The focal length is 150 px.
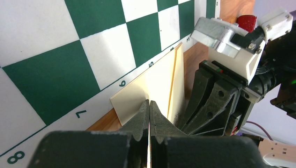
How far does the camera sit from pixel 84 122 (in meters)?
0.103

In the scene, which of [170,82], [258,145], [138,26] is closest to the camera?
[138,26]

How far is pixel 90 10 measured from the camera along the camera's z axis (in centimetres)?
8.6

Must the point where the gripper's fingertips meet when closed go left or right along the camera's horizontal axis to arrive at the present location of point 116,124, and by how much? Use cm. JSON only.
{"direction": "left", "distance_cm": 2.8}

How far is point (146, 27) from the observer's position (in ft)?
0.412

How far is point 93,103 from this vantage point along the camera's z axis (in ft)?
0.343

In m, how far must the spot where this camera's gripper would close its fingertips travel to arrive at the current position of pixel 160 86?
0.025

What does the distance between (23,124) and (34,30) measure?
0.046 metres

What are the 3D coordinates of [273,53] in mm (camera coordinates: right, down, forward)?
(151, -39, 183)

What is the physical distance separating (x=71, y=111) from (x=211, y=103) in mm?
149

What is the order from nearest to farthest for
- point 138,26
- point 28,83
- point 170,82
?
point 28,83, point 138,26, point 170,82

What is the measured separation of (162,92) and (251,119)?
32.79 inches

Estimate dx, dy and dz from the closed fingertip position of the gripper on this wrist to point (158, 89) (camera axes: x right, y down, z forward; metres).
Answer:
(0.010, -0.013, 0.013)

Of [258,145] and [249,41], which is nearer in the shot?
[249,41]

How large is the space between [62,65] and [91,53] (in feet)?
0.061

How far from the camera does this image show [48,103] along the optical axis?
3.22 inches

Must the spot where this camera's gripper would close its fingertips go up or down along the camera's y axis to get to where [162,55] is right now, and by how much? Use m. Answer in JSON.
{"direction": "up", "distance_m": 0.048}

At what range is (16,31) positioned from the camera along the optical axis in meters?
0.064

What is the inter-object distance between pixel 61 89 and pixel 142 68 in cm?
6.8

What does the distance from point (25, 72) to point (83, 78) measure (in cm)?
2.9

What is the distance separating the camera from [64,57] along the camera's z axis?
8.2 centimetres

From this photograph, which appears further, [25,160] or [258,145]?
[258,145]

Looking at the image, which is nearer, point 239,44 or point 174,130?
point 174,130

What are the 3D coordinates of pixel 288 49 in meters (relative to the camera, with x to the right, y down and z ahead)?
(0.154, -0.040, 0.167)

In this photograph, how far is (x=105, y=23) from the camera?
0.096 meters

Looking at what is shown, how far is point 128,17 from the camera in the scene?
109 millimetres

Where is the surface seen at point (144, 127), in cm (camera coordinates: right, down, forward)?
(-0.4, 2.3, 8.3)
